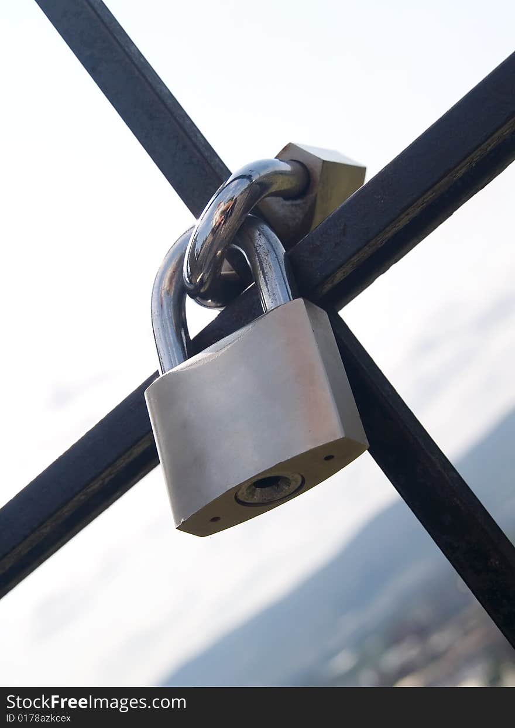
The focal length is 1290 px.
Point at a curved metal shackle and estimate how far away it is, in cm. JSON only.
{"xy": [175, 287], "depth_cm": 31.0}
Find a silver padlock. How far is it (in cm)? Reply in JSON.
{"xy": [247, 399], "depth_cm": 26.9}
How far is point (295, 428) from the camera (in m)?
0.262
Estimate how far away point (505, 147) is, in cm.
28.4
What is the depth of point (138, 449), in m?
0.305
